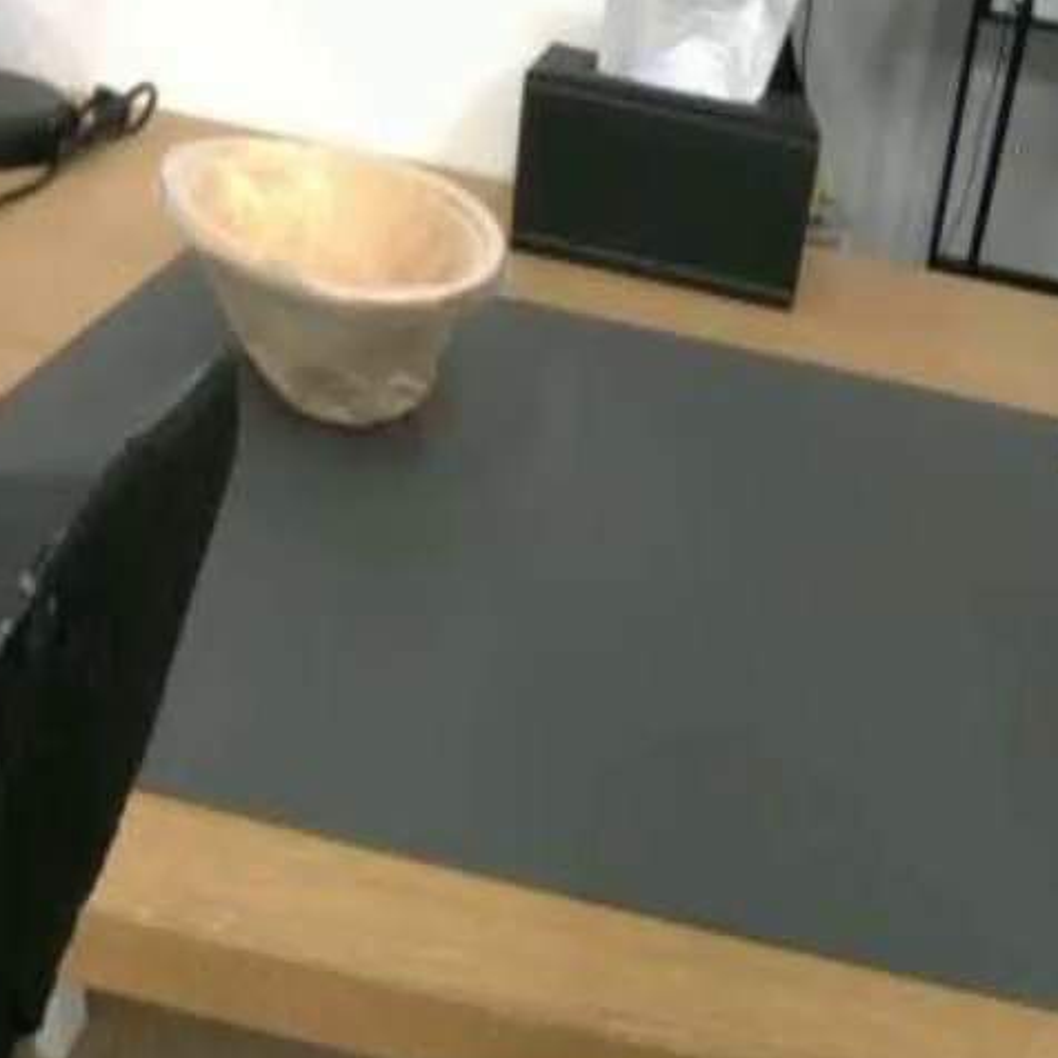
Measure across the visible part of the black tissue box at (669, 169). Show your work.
Actual size ≈ 19.7 cm
Edge pixels: (519, 156), (814, 183)
Size in pixels = √((814 − 519)² + (183 − 156)²) = 296 px
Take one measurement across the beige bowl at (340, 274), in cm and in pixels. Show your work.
Actual size ≈ 16.0 cm
Edge pixels: (163, 163), (446, 341)
Size in pixels = √((446 − 163)² + (341 − 163)²) = 334 px
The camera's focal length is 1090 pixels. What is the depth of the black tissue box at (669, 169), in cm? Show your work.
Depth = focal length × actual size / size in pixels = 1090 × 19.7 / 296 = 72.5 cm
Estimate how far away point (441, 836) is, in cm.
31.8
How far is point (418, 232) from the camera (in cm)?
56.3
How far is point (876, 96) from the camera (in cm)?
303.4
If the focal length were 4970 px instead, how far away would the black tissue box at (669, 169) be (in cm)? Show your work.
Depth = focal length × actual size / size in pixels = 4970 × 19.7 / 296 = 330.8 cm
